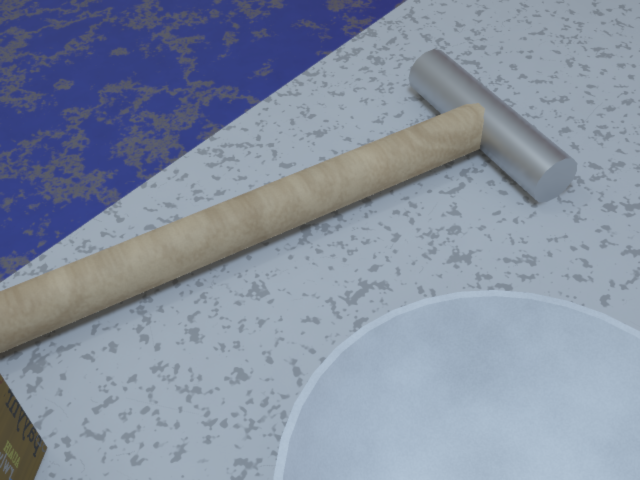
Q1. What's the extra depth of the surface at (x=345, y=270) beyond the surface at (x=319, y=372)?
A1. About 8.6 centimetres

Q2. What's the extra depth of the hammer at (x=297, y=201) beyond the surface at (x=423, y=398)?
A2. About 6.4 centimetres

Q3. What's the extra depth of the surface at (x=34, y=23) beyond the surface at (x=614, y=306)?
A3. About 160.5 centimetres

Q4. What's the extra depth of the surface at (x=339, y=158) beyond the surface at (x=437, y=469)?
A4. About 8.9 centimetres

Q5. Measure the surface at (x=319, y=372) to the hammer at (x=297, y=201), straight line.
A5. About 11.0 centimetres

